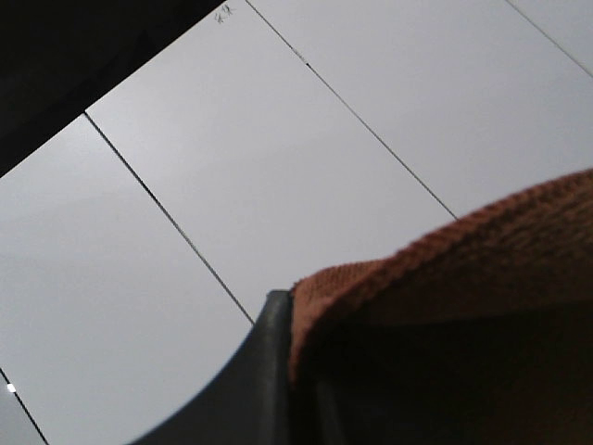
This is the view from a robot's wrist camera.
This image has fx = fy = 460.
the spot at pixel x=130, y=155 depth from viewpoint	0.808 m.
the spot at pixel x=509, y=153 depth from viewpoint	0.777 m.
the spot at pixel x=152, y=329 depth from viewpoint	0.725 m.
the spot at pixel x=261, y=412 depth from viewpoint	0.067 m.
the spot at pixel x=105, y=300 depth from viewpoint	0.742 m.
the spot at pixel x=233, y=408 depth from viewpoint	0.067 m.
